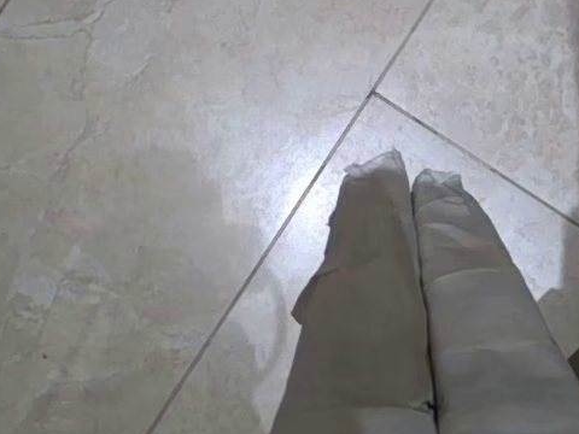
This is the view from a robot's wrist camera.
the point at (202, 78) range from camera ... 73.2 cm
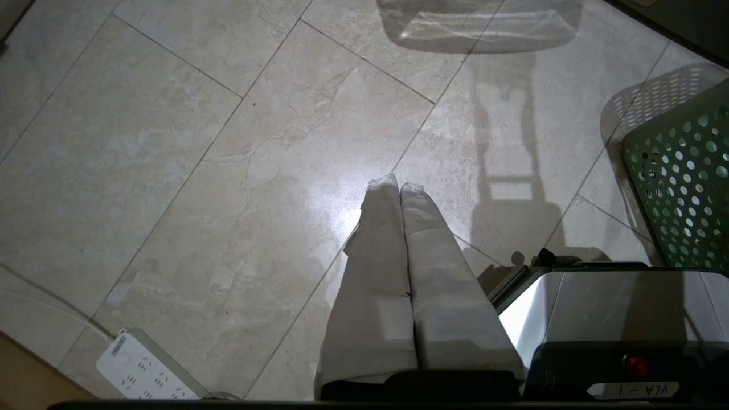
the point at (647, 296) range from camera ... 46.6 cm
